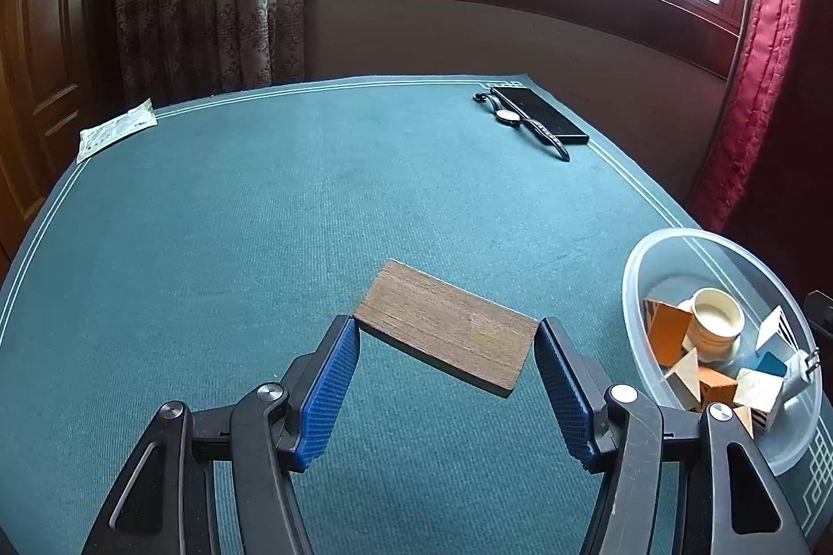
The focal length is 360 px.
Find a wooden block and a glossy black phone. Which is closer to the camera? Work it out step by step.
Wooden block: pixel (468, 336), depth: about 11.1 cm
Glossy black phone: pixel (525, 102), depth: about 48.9 cm
Comparison: 11.1 < 48.9
Closer to the camera: wooden block
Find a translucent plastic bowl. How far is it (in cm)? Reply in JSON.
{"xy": [670, 264], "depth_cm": 26.5}
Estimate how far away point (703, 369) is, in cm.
18.4
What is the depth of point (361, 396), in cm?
17.5
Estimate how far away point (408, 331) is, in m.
0.112
